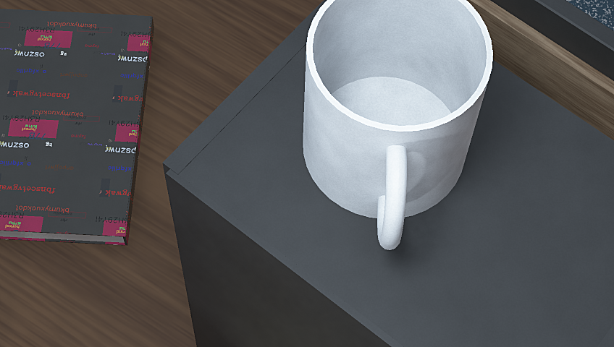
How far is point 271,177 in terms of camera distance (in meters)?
0.660

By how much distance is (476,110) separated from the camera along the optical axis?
589mm

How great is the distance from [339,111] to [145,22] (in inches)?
20.91

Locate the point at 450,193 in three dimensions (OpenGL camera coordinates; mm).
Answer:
(77, -11, -658)

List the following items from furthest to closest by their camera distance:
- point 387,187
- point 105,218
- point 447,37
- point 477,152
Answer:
point 105,218 → point 477,152 → point 447,37 → point 387,187

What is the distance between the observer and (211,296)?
78.2 centimetres

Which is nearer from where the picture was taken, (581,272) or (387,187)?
(387,187)

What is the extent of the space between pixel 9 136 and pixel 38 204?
0.068 metres

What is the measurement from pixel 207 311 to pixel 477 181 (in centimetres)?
24.0

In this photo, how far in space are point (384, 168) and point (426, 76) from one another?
0.094 metres

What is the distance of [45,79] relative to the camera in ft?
3.406

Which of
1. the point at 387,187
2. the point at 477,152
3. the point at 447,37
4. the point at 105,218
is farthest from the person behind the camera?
the point at 105,218

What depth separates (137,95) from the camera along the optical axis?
1033mm

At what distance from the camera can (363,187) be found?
24.48 inches

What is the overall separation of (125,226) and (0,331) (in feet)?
0.416

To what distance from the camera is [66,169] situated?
1.000 metres

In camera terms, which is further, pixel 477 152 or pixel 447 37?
pixel 477 152

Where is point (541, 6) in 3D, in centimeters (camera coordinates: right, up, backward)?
(14.1, 10.0, -73.4)

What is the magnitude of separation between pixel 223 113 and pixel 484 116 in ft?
0.476

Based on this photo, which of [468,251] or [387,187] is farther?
[468,251]

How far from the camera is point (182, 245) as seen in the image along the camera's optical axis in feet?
2.435

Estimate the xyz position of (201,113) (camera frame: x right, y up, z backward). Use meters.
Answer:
(-0.090, 0.051, -1.047)

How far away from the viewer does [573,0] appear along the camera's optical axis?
6.368ft
